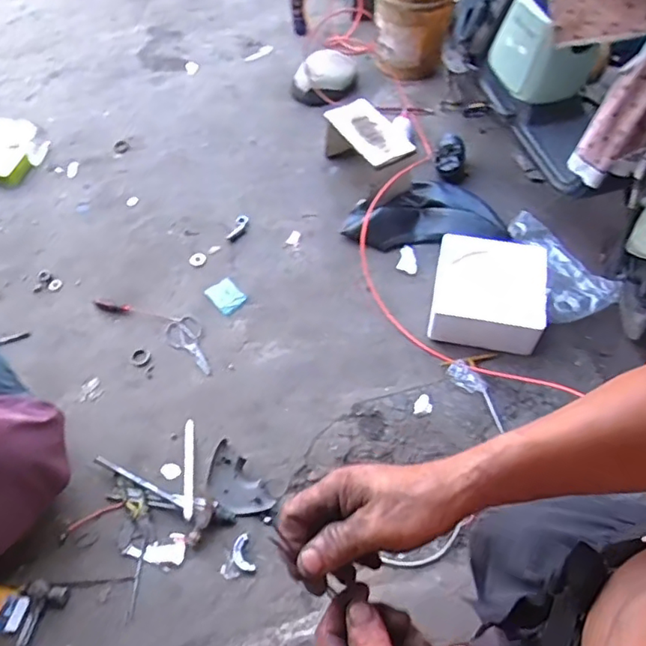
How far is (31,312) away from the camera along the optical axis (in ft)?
5.83

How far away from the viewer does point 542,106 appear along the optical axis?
1815 mm

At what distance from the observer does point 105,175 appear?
211.1cm

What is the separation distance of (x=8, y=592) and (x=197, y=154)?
1.49 meters

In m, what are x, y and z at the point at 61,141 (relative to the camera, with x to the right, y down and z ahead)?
(-1.021, -0.710, 2.199)

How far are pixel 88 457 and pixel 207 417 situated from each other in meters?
0.32

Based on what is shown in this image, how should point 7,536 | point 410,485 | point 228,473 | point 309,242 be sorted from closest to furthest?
point 410,485 → point 7,536 → point 228,473 → point 309,242

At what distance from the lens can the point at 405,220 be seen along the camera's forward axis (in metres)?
1.86

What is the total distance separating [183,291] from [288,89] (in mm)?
1044

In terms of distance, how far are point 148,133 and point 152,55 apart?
0.56 meters

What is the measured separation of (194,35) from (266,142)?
33.32 inches

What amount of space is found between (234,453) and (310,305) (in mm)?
538

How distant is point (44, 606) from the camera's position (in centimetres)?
128.6

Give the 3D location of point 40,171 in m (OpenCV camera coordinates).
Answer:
(-1.084, -0.582, 2.156)

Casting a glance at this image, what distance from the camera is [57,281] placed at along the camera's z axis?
1848mm

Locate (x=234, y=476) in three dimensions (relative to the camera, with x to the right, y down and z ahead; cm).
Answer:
(-22.4, 38.9, 142.9)

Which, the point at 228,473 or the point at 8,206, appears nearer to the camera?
the point at 228,473

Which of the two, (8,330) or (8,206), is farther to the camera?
(8,206)

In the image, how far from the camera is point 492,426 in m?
1.50

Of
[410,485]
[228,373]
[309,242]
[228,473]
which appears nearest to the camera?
[410,485]

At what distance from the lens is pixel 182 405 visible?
1579 mm

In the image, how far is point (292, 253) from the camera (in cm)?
186.6

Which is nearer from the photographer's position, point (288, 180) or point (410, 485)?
point (410, 485)
